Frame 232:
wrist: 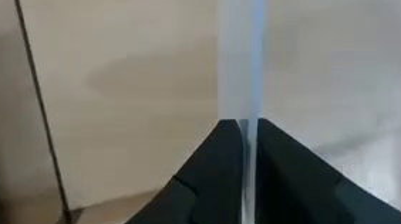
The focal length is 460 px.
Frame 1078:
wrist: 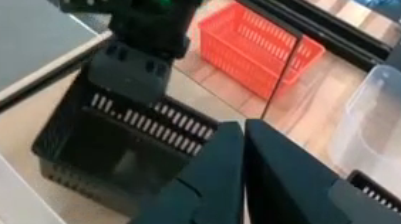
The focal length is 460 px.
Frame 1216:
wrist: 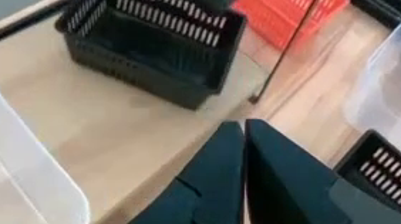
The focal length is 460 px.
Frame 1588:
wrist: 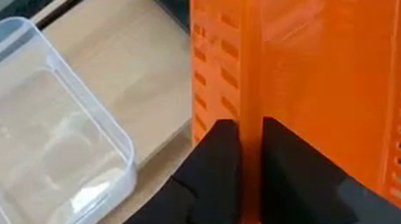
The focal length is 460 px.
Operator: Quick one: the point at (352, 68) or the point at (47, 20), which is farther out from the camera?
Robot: The point at (47, 20).
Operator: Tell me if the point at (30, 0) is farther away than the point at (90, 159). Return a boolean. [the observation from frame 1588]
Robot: True
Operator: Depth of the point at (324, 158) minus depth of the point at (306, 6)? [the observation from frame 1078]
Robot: -208 mm.
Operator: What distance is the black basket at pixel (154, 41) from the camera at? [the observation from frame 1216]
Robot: 493 mm.
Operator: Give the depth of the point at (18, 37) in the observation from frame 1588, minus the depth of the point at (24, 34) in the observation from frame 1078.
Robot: -1367 mm.
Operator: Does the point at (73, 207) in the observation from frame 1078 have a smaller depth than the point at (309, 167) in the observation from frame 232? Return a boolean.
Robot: False
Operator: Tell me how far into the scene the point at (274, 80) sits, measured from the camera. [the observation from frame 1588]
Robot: 183 mm.
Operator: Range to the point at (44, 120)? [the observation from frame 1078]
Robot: 486 mm.
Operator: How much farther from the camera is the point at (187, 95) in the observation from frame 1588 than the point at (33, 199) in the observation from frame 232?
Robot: 217 mm.
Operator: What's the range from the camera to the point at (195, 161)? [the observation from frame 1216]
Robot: 84 mm.
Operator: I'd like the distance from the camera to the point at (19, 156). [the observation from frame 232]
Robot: 279 mm.
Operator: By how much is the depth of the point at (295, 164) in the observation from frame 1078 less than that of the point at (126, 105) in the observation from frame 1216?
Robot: 359 mm.
